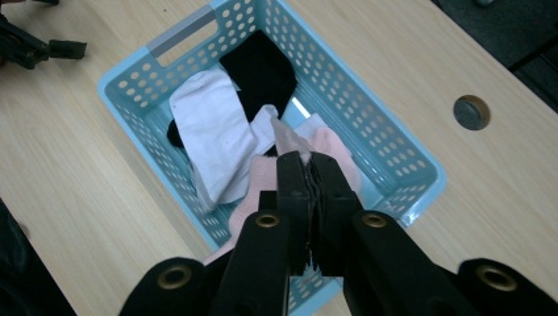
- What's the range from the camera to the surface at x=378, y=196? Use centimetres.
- 34.2 centimetres.
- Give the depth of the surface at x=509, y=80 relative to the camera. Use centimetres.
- 38.1 centimetres.
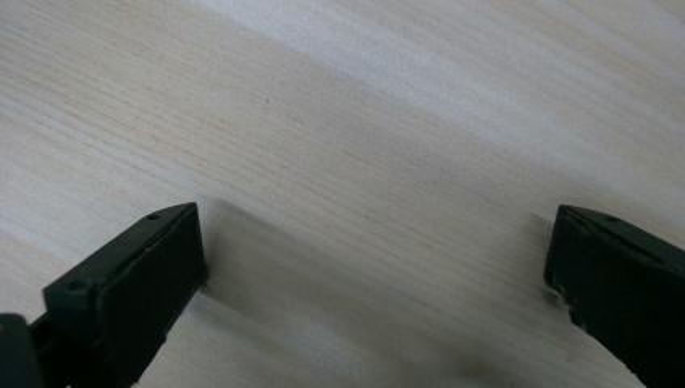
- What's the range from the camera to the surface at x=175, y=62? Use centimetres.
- 9.9 centimetres.
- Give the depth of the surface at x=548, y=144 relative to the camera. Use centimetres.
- 9.8 centimetres.
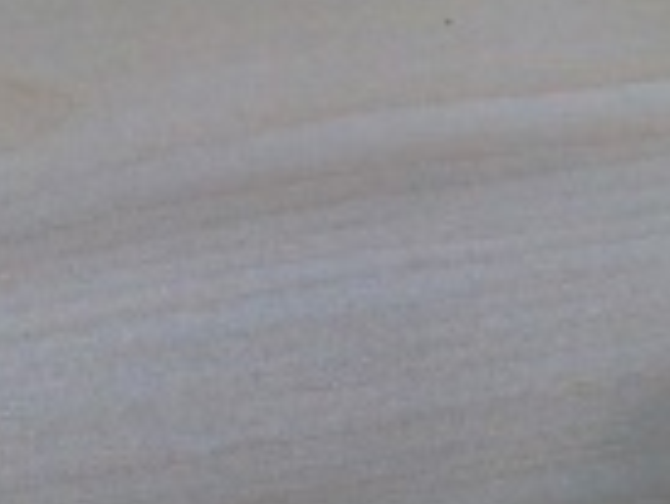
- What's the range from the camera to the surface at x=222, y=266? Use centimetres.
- 12.1 centimetres.
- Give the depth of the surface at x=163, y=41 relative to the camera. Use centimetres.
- 13.6 centimetres.
